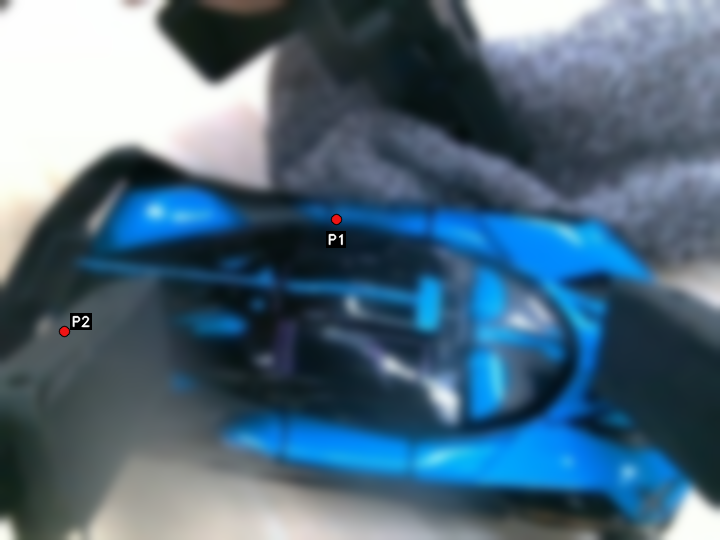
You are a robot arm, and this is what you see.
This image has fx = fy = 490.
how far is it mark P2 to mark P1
Best guess: 0.064 m.
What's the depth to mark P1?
It's roughly 0.115 m from the lens.
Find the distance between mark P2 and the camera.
Roughly 0.065 m from the viewpoint.
